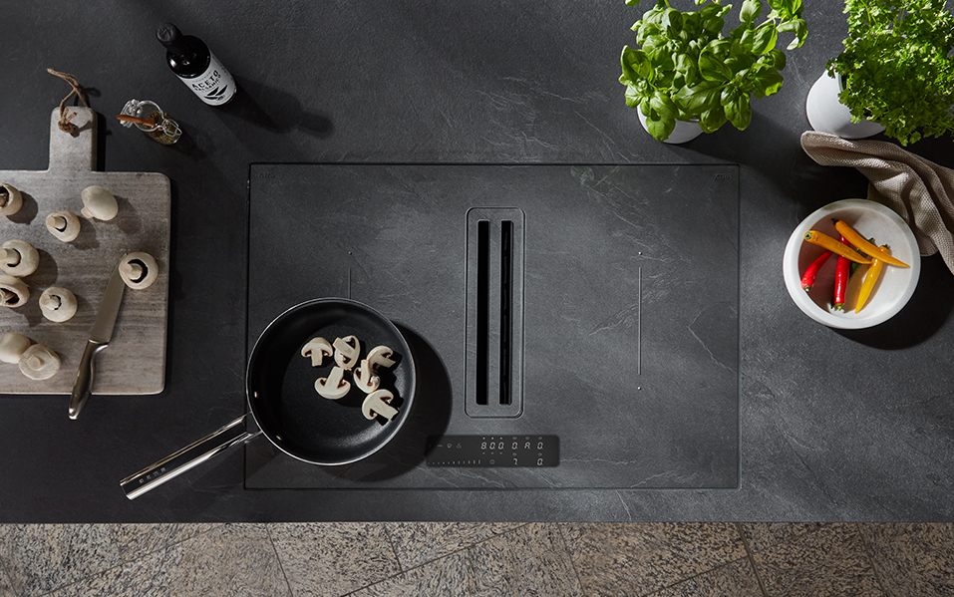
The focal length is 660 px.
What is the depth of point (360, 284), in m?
1.07
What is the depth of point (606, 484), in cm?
106.1
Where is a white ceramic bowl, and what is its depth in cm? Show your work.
Location: (824, 283)
Endpoints: (788, 289), (916, 241)
Apparent size = √((916 - 788)² + (289 - 241)²) = 137 px
Real size ≈ 21.3 cm
Depth = focal length × real size / apparent size = 660 × 21.3 / 137 = 102.6 cm
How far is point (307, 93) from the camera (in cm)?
108.7
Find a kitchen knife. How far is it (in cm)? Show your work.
Location: (98, 341)
Endpoints: (72, 417), (124, 255)
Apparent size = √((124 - 72)² + (417 - 255)²) = 170 px
Real size ≈ 26.4 cm
Depth = focal length × real size / apparent size = 660 × 26.4 / 170 = 102.5 cm
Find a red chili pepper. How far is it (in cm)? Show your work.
Location: (841, 279)
Endpoints: (838, 310), (843, 236)
Apparent size = √((843 - 838)² + (310 - 236)²) = 74 px
Real size ≈ 11.6 cm
Depth = focal length × real size / apparent size = 660 × 11.6 / 74 = 103.5 cm
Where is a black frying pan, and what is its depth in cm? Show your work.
Location: (299, 396)
Endpoints: (126, 493), (405, 340)
Apparent size = √((405 - 126)² + (493 - 340)²) = 318 px
Real size ≈ 50.4 cm
Depth = focal length × real size / apparent size = 660 × 50.4 / 318 = 104.6 cm
